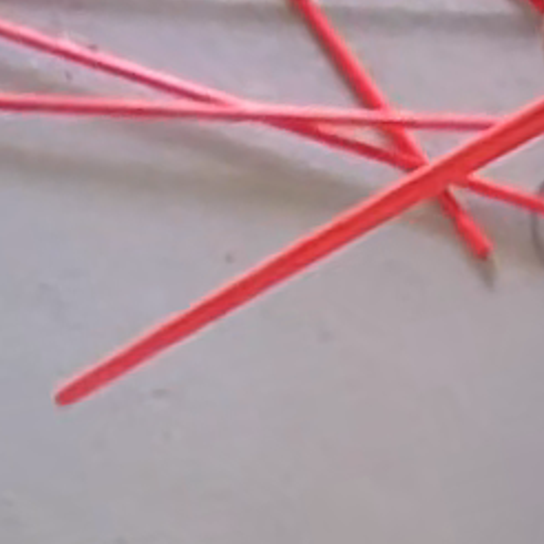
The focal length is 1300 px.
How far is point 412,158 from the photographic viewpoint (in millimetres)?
1638

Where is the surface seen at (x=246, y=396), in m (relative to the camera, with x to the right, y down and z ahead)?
(-0.030, 0.150, 1.571)

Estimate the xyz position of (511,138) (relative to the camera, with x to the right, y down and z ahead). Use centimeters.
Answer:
(15.5, -8.6, 82.8)

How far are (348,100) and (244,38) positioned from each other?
169 millimetres

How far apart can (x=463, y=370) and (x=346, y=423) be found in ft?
0.51

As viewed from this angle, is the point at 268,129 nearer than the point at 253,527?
No

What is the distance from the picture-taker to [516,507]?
1.49m

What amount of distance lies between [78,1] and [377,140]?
473 millimetres

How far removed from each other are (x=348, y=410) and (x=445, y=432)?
12.0 centimetres

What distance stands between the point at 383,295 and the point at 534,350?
0.642 ft

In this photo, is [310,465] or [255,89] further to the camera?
[255,89]

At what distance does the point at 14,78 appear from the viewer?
1.75 m

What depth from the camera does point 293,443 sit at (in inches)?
61.07

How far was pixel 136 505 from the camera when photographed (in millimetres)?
1530

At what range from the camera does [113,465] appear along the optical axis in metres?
1.55

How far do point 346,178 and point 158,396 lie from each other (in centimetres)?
36.3

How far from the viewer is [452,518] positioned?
58.94 inches

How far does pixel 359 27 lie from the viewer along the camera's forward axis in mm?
1780

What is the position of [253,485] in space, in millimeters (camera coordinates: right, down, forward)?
(-21, 250, 1532)

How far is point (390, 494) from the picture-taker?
59.74 inches
